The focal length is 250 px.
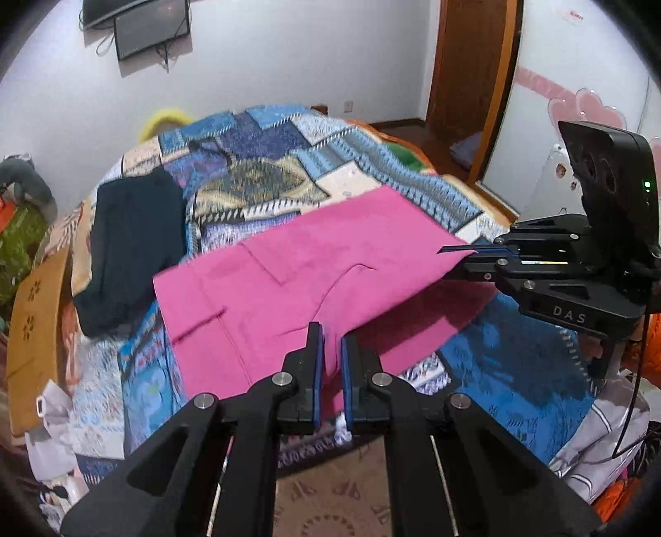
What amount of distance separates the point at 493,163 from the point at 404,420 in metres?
1.493

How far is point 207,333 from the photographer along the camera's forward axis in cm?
16.6

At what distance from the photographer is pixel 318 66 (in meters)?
1.270

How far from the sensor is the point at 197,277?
0.671 ft

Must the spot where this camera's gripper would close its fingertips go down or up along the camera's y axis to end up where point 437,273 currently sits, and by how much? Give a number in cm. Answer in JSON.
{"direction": "up", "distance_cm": 3.1}

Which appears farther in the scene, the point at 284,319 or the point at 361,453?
the point at 284,319

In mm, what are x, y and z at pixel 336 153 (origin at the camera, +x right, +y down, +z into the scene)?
(11, -253, 531)

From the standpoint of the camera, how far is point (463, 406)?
60 mm

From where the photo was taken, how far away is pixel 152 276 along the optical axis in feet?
0.936

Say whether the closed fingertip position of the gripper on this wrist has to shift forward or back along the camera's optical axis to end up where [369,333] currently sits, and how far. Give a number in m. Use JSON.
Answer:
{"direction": "forward", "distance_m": 0.035}

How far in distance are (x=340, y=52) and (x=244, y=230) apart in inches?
65.58

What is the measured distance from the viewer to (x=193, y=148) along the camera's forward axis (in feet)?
1.868

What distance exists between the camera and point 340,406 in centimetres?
13.5

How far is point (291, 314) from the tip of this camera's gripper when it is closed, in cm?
5.7

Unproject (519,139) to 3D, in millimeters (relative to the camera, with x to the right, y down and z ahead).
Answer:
(933, -634, 886)

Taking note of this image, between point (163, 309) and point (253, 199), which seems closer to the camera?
point (163, 309)

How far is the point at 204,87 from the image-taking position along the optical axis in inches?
39.77

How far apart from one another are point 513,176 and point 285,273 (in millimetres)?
1375

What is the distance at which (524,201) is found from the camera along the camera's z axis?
1021 millimetres

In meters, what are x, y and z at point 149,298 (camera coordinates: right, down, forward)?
(-0.259, 0.046, 0.293)

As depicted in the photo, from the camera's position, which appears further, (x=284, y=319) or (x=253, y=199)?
(x=253, y=199)

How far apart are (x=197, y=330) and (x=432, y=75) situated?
245.3cm

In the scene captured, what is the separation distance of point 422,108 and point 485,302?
241.9cm

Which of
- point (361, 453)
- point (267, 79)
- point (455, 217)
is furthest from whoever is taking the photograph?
point (267, 79)

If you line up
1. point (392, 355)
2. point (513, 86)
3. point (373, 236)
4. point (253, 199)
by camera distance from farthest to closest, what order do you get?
point (513, 86) → point (253, 199) → point (373, 236) → point (392, 355)

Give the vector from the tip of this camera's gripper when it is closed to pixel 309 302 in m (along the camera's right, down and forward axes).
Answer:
(-0.017, -0.008, 0.057)

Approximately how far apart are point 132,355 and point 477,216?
508 millimetres
